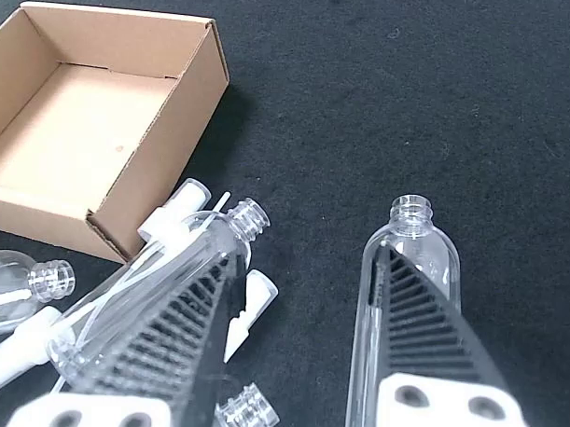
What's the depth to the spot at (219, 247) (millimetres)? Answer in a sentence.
From where the picture was taken, the spot at (219, 247) is about 198mm away.
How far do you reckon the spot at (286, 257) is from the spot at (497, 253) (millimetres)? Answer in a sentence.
A straight line from the spot at (286, 257) to the spot at (497, 253) would be 104mm long.
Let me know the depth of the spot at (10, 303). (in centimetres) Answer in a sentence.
In camera coordinates, the spot at (10, 303) has a depth of 21.1cm.
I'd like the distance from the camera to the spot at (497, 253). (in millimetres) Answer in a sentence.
The estimated depth of the spot at (497, 253) from the camera is 210mm.
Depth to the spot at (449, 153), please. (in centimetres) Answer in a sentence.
From the lens, the spot at (449, 153) is about 24.6cm away.
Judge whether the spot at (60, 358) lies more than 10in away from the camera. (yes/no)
no
